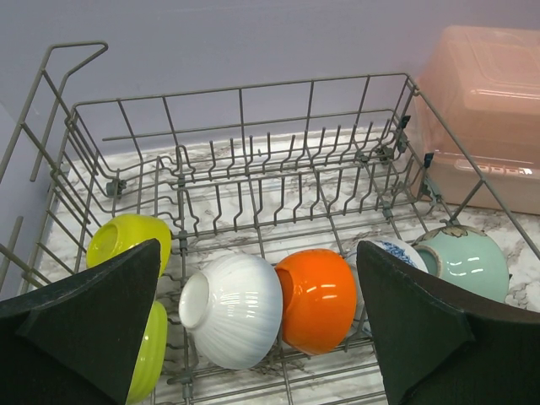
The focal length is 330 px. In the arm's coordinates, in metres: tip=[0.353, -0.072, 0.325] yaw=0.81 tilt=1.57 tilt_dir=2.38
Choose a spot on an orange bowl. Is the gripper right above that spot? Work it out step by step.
Orange bowl: pixel (315, 278)
Going straight down, the gripper lands at: (263, 389)
Offset right in the image ≈ 0.054 m
Offset up in the image ≈ 0.080 m
Image right, in the arm's axes = (cos(yaw), sin(yaw)) = (cos(0.81), sin(0.81)) = (0.689, 0.724)
Image up, in the arm's axes = (-sin(yaw), cos(yaw)) = (-0.724, 0.689)
Move = offset right × image right + offset up × image up = 0.054 × (0.689, 0.724) + 0.080 × (-0.724, 0.689) = (-0.021, 0.094) m
Target = tip + move = (0.353, -0.072) + (-0.021, 0.094) = (0.332, 0.022) m
Length of the move = √((-0.021)² + 0.094²) = 0.096 m
Lined up (within 0.02 m)? 0.096 ≥ 0.02, so no
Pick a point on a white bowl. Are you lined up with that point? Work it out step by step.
White bowl: pixel (231, 301)
Going straight down, the gripper lands at: (263, 389)
Offset right in the image ≈ -0.029 m
Offset up in the image ≈ 0.047 m
Image right, in the arm's axes = (cos(yaw), sin(yaw)) = (cos(0.81), sin(0.81)) = (0.689, 0.724)
Image up, in the arm's axes = (-sin(yaw), cos(yaw)) = (-0.724, 0.689)
Move = offset right × image right + offset up × image up = -0.029 × (0.689, 0.724) + 0.047 × (-0.724, 0.689) = (-0.054, 0.011) m
Target = tip + move = (0.353, -0.072) + (-0.054, 0.011) = (0.299, -0.061) m
Length of the move = √((-0.054)² + 0.011²) = 0.055 m
Lined up (within 0.02 m)? 0.055 ≥ 0.02, so no
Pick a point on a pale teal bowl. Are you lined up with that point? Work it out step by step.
Pale teal bowl: pixel (458, 253)
Going straight down, the gripper lands at: (263, 389)
Offset right in the image ≈ 0.207 m
Offset up in the image ≈ 0.105 m
Image right, in the arm's axes = (cos(yaw), sin(yaw)) = (cos(0.81), sin(0.81)) = (0.689, 0.724)
Image up, in the arm's axes = (-sin(yaw), cos(yaw)) = (-0.724, 0.689)
Move = offset right × image right + offset up × image up = 0.207 × (0.689, 0.724) + 0.105 × (-0.724, 0.689) = (0.067, 0.222) m
Target = tip + move = (0.353, -0.072) + (0.067, 0.222) = (0.420, 0.150) m
Length of the move = √(0.067² + 0.222²) = 0.232 m
Lined up (within 0.02 m)? 0.232 ≥ 0.02, so no
